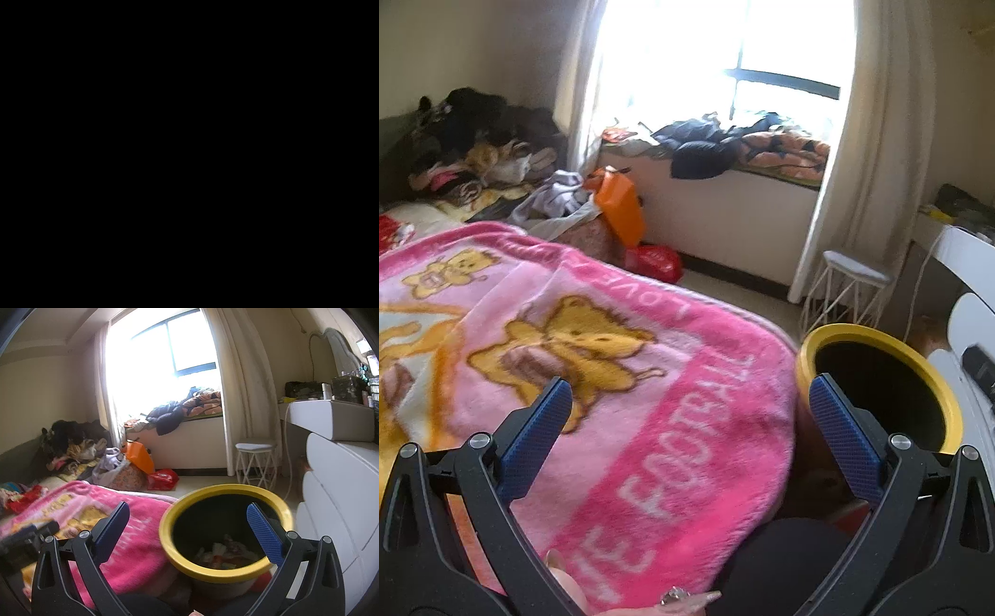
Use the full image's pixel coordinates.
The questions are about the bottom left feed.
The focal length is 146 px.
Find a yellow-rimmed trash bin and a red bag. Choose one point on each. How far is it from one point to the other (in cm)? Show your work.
Yellow-rimmed trash bin: at (166, 548), depth ≈ 21.3 cm
Red bag: at (163, 479), depth ≈ 154.8 cm
Offset in the image plane ≈ 23.2 cm
Depth offset = 154.8 − 21.3 = 133.5 cm
Distance = √(offset in the image plane² + depth offset²) = √(23.2² + 133.5²) = 135.5 cm
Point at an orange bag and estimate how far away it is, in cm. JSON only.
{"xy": [139, 454], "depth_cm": 155.6}
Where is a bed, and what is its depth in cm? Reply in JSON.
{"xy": [134, 529], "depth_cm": 30.8}
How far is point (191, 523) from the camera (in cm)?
35.0
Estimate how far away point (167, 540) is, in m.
0.231
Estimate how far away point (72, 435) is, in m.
1.326
